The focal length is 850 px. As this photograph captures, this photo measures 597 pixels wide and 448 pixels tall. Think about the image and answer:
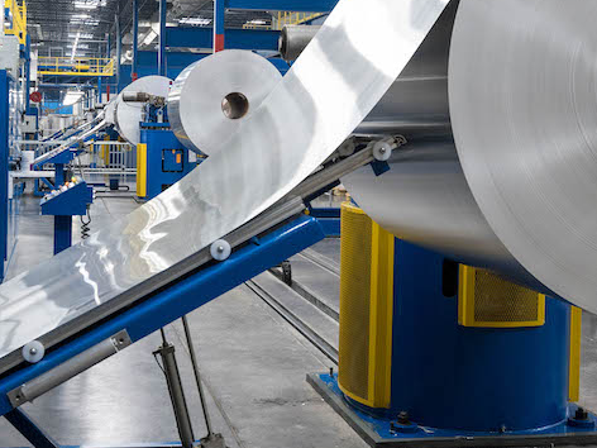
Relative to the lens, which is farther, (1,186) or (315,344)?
(1,186)

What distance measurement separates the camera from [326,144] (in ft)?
7.04

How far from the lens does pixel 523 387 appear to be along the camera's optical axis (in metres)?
5.32

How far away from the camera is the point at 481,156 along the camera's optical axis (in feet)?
6.40

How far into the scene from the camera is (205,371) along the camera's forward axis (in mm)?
6595

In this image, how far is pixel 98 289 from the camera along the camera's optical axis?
2.45m

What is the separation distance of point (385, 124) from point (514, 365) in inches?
130

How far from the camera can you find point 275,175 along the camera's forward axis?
237cm

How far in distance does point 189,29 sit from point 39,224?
7323 millimetres

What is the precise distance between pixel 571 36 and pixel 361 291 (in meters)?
3.60

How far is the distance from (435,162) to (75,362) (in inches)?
42.6

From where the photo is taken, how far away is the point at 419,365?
5257mm

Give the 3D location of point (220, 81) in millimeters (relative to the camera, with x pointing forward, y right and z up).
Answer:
(7735, -725, 1320)

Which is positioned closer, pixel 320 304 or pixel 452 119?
pixel 452 119

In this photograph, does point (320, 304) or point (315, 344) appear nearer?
point (315, 344)

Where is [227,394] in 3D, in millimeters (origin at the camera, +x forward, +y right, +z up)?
(6017, -514, -1186)

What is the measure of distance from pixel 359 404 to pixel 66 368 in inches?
140

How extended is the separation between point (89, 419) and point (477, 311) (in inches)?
98.1

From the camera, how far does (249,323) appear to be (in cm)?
829

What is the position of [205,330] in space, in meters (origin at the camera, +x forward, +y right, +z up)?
(7.91, -0.88, -0.99)

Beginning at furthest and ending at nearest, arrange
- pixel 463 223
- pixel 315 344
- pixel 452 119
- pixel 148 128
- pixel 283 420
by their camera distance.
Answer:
pixel 148 128 → pixel 315 344 → pixel 283 420 → pixel 463 223 → pixel 452 119

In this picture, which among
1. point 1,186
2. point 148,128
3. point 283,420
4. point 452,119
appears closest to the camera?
point 452,119

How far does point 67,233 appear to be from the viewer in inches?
292
